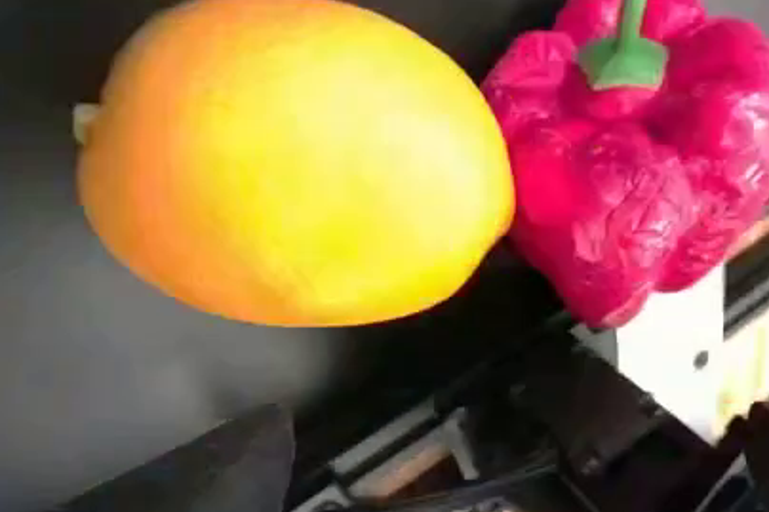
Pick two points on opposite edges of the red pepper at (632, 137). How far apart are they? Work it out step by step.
Physical size ~ 7.3 cm
Edges: (513, 239), (758, 31)
Apparent size = sqrt((758 - 513)**2 + (239 - 31)**2) = 321 px
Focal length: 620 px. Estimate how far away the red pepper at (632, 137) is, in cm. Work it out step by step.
Distance = focal length * physical size / apparent size = 620 * 7.3 / 321 = 14.1 cm
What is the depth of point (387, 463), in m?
0.212
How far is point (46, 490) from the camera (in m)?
0.161
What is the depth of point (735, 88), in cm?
13.5
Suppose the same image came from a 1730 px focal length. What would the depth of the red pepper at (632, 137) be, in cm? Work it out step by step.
Distance = focal length * physical size / apparent size = 1730 * 7.3 / 321 = 39.3 cm
